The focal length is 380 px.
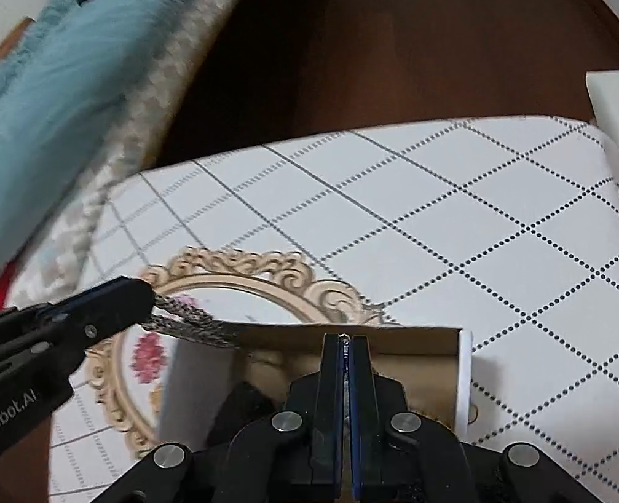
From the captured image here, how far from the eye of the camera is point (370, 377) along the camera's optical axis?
97mm

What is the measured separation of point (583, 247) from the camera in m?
0.221

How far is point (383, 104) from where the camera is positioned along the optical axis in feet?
3.130

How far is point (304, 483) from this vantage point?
6.6 cm

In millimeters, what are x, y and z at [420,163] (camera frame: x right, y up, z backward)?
(92, 73, -302)

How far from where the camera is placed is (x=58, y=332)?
0.116m

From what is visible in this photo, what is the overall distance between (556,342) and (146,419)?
338 mm

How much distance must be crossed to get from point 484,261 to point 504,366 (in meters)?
0.076

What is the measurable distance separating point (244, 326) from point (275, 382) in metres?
0.070

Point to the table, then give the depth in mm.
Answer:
(471, 212), 268 mm

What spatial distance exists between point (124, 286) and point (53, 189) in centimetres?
43.2

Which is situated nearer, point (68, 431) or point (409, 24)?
point (68, 431)

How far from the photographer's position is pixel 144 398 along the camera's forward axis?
12.16 inches

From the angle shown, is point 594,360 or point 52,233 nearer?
point 594,360

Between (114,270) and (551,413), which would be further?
(114,270)

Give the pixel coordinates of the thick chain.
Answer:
(191,321)

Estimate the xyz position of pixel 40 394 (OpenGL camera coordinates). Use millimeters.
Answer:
(-78, -40, -83)

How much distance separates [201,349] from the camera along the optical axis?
253mm

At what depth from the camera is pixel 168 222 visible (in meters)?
0.389
